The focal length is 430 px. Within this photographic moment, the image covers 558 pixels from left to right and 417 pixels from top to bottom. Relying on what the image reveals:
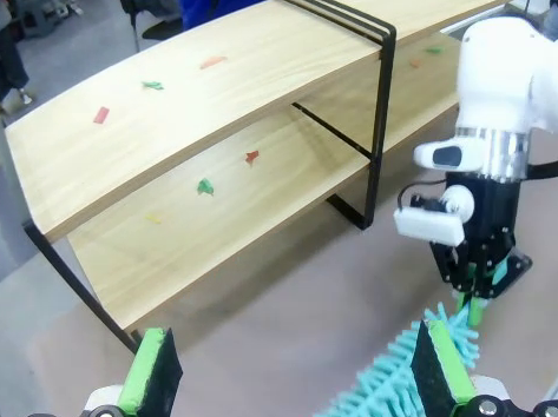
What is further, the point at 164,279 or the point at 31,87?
the point at 31,87

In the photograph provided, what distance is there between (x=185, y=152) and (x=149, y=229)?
21.2 cm

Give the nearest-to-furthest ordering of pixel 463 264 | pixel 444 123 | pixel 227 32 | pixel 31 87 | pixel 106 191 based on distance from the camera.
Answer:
pixel 106 191 → pixel 463 264 → pixel 227 32 → pixel 444 123 → pixel 31 87

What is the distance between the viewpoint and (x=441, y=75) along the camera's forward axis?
70.9 cm

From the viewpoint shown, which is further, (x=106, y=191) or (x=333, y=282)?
(x=333, y=282)

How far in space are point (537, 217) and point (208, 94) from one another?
0.629m

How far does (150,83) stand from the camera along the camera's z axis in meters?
0.432

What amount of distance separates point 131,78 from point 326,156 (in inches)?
11.37

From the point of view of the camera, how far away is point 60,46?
2962 mm

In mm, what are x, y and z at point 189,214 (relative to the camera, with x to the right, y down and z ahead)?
(-117, 8, 551)

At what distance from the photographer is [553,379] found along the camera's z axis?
0.506 metres

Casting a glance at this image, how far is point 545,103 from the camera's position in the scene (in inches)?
13.75

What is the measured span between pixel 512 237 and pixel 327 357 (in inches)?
11.88

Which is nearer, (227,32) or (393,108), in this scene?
(227,32)

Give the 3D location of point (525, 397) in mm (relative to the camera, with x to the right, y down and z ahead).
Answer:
(350, 269, 496)

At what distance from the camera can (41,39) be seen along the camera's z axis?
3.126 m

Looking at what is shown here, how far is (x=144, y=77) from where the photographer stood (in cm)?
44.1

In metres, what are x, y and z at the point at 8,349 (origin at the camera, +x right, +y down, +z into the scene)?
(-1.104, 0.558, 1.430)

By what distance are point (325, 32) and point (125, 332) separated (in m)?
0.419

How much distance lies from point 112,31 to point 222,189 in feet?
9.944

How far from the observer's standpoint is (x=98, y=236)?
1.780 feet

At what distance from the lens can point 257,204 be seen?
1.816ft

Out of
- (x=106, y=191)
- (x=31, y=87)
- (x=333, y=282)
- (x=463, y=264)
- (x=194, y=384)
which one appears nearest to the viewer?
(x=106, y=191)
